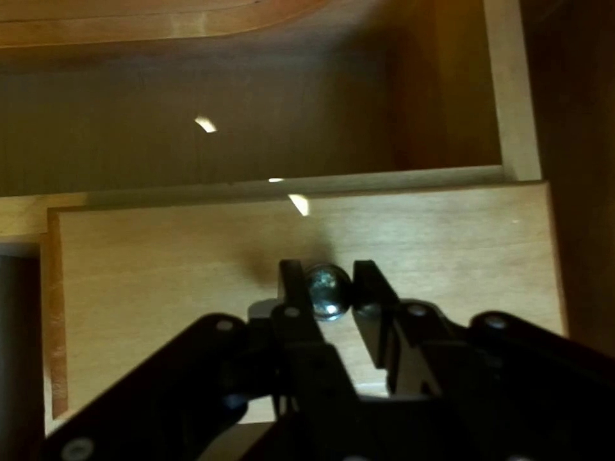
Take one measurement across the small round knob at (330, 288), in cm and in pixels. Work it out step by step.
Real size ≈ 2.1 cm
Edges: (328, 264), (333, 320)
Size in the image = √((333 − 328)² + (320 − 264)²) = 56 px
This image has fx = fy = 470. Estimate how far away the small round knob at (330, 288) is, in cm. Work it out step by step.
Depth = focal length × real size ÷ size in the image = 470 × 2.1 ÷ 56 = 17.6 cm
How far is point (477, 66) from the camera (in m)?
0.232
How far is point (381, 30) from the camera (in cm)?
34.4
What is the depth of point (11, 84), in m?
0.366
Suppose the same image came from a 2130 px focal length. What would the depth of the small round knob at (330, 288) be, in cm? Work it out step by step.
Depth = focal length × real size ÷ size in the image = 2130 × 2.1 ÷ 56 = 79.9 cm
